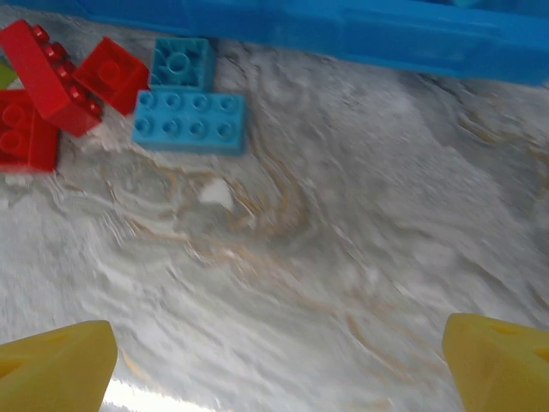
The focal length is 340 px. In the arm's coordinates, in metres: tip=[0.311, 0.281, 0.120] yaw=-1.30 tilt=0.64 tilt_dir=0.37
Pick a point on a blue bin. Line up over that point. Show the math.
Blue bin: pixel (489, 39)
Spot straight below the gripper: (292, 301)
Offset right in the image ~ 0.097 m
Offset up in the image ~ 0.121 m
Image right, in the arm's axes = (cos(yaw), sin(yaw)) = (cos(-1.30), sin(-1.30)) = (0.267, -0.964)
Image up, in the arm's axes = (-sin(yaw), cos(yaw)) = (0.964, 0.267)
Move = offset right * image right + offset up * image up = 0.097 * (0.267, -0.964) + 0.121 * (0.964, 0.267) = (0.143, -0.061) m
Target = tip + move = (0.311, 0.281) + (0.143, -0.061) = (0.454, 0.220) m
Length of the move = sqrt(0.143**2 + (-0.061)**2) = 0.155 m
Already lined up (within 0.02 m)? 0.155 >= 0.02, so no
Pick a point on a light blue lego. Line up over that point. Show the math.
Light blue lego: pixel (176, 119)
Spot straight below the gripper: (292, 301)
Offset right in the image ~ -0.064 m
Offset up in the image ~ 0.105 m
Image right, in the arm's axes = (cos(yaw), sin(yaw)) = (cos(-1.30), sin(-1.30)) = (0.267, -0.964)
Image up, in the arm's axes = (-sin(yaw), cos(yaw)) = (0.964, 0.267)
Move = offset right * image right + offset up * image up = -0.064 * (0.267, -0.964) + 0.105 * (0.964, 0.267) = (0.084, 0.090) m
Target = tip + move = (0.311, 0.281) + (0.084, 0.090) = (0.395, 0.371) m
Length of the move = sqrt(0.084**2 + 0.090**2) = 0.123 m
Already lined up (within 0.02 m)? 0.123 >= 0.02, so no
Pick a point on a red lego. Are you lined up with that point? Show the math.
Red lego: pixel (111, 72)
Spot straight below the gripper: (292, 301)
Offset right in the image ~ -0.103 m
Offset up in the image ~ 0.136 m
Image right, in the arm's axes = (cos(yaw), sin(yaw)) = (cos(-1.30), sin(-1.30)) = (0.267, -0.964)
Image up, in the arm's axes = (-sin(yaw), cos(yaw)) = (0.964, 0.267)
Move = offset right * image right + offset up * image up = -0.103 * (0.267, -0.964) + 0.136 * (0.964, 0.267) = (0.104, 0.136) m
Target = tip + move = (0.311, 0.281) + (0.104, 0.136) = (0.415, 0.417) m
Length of the move = sqrt(0.104**2 + 0.136**2) = 0.171 m
Lined up (within 0.02 m)? 0.171 >= 0.02, so no
